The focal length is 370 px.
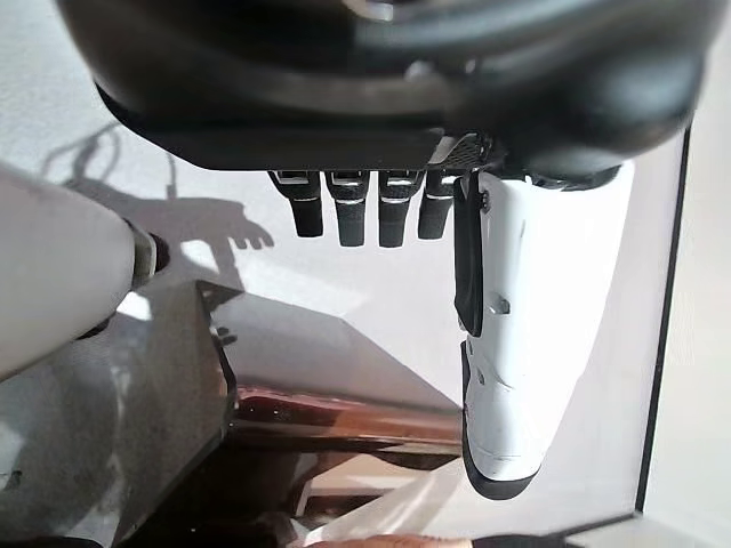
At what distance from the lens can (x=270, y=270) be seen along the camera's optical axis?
2.164ft

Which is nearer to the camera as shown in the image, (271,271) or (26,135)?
(26,135)

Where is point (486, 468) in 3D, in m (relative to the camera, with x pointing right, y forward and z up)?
(0.034, 0.116, -0.063)

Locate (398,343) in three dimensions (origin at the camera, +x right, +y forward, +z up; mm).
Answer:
(49, 828, -168)

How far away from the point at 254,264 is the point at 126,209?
200 millimetres

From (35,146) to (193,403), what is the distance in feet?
1.388

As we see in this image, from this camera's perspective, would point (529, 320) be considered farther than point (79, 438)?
No

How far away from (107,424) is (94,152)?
39.0 centimetres

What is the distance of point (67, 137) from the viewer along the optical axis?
498 millimetres

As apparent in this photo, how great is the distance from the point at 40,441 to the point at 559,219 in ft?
2.287

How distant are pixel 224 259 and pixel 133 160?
0.192m

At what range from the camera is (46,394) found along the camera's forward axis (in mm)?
503

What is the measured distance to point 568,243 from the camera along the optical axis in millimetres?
78

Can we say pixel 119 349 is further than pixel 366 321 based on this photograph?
No

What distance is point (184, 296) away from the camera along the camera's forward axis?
58.7 centimetres

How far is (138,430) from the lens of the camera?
0.558 meters

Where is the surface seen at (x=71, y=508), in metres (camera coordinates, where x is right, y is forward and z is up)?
(-0.427, 0.513, -0.337)

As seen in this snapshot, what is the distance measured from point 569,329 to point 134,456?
679 millimetres

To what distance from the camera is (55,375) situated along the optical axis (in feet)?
1.667

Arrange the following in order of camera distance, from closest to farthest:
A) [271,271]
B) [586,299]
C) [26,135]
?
[586,299] < [26,135] < [271,271]

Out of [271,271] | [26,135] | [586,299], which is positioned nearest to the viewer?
[586,299]

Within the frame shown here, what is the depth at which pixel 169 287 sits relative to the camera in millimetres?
577

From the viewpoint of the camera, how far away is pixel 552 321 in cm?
8.5
